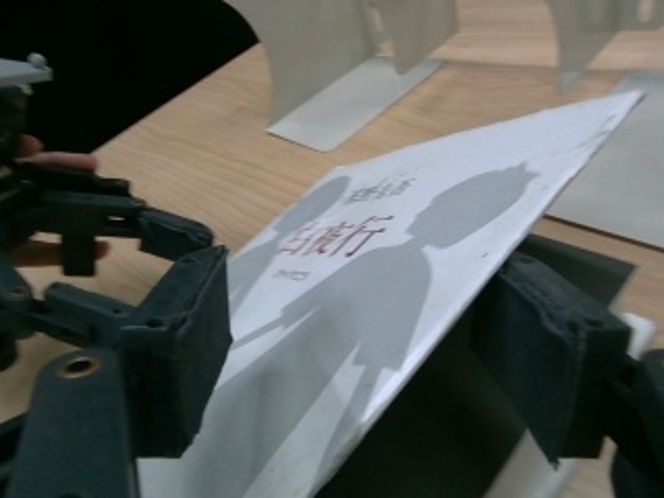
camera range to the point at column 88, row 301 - 6.4 inches.
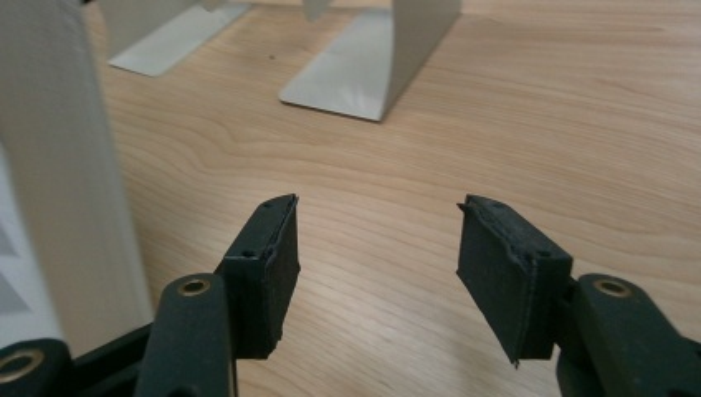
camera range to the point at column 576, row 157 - 6.6 inches.
